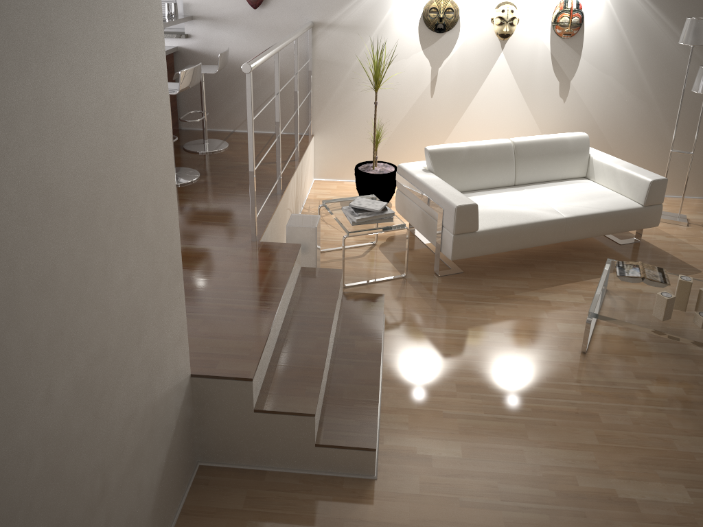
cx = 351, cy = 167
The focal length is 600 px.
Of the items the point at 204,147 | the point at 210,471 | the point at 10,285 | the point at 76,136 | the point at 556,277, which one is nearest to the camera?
the point at 10,285

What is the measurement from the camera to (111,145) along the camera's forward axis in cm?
163

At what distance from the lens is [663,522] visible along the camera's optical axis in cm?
232

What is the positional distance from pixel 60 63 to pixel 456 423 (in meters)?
2.32

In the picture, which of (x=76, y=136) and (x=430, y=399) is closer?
(x=76, y=136)

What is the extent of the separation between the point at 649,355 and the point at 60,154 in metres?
3.20

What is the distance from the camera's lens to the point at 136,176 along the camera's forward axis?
1.81 m

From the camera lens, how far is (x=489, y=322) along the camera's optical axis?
3.59m

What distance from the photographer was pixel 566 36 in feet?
17.0

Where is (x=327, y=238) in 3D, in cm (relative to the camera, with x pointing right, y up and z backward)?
(-18, -55, -462)

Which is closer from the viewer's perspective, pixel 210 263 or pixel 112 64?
pixel 112 64

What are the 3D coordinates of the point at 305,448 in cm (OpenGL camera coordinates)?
(-19, -116, -247)

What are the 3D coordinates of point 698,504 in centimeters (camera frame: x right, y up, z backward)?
(139, -135, -240)

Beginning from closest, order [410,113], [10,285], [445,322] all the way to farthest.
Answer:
1. [10,285]
2. [445,322]
3. [410,113]

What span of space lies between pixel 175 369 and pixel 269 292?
82 cm

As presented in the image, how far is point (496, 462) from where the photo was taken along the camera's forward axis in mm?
2582

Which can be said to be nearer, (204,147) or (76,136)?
(76,136)

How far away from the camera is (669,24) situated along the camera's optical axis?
5118 millimetres

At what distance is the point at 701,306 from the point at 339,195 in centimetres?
303

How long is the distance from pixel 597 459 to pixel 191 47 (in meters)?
4.53

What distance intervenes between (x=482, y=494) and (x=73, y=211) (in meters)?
1.96

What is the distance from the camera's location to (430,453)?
262 cm

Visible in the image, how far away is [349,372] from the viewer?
2.89 metres
